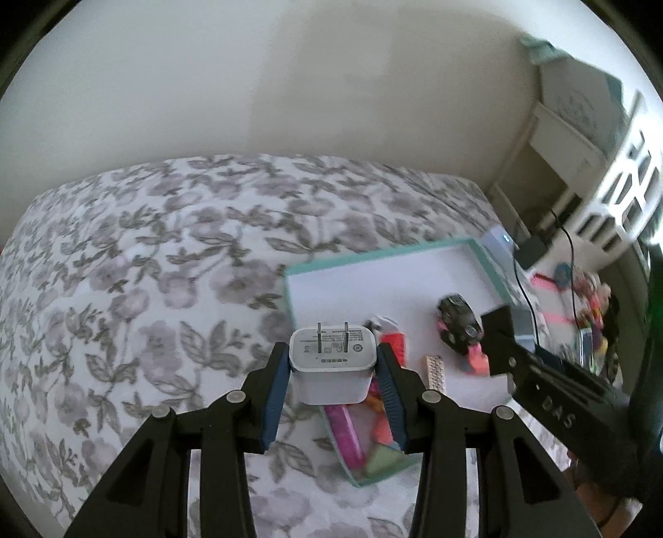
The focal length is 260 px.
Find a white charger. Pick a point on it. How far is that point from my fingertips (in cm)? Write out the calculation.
Where the fingertips would meet: pixel (330, 350), depth ≈ 13.1 cm
White charger: pixel (332, 361), depth ≈ 10.3 cm
Ahead = object depth - fingertip depth = 10.3 - 13.1 = -2.8 cm
Right of the fingertips ≈ 0.1 cm
Down from the fingertips ≈ -0.2 cm
Total distance = sqrt(ahead^2 + right^2 + down^2) = sqrt((-2.8)^2 + 0.1^2 + (-0.2)^2) = 2.8 cm
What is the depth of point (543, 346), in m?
0.296
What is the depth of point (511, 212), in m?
0.480
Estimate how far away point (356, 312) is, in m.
0.282
